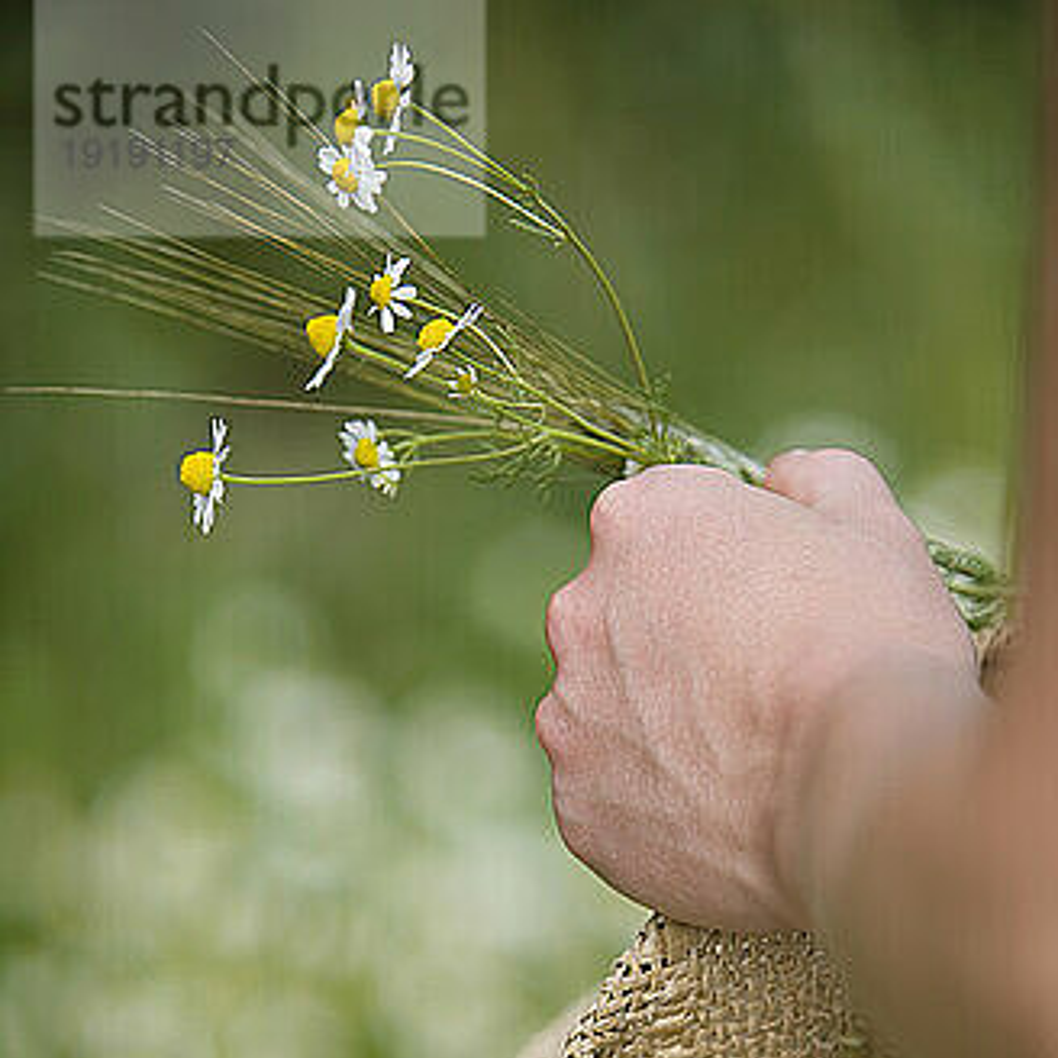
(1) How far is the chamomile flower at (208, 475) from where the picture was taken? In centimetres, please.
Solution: 72.5 centimetres
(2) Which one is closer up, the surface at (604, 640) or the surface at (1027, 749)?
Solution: The surface at (1027, 749)
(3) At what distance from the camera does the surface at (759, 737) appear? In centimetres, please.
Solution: 62.4 centimetres
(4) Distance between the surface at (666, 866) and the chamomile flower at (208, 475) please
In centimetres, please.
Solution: 12.6 centimetres
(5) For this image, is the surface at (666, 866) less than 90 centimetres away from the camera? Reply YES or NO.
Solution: YES
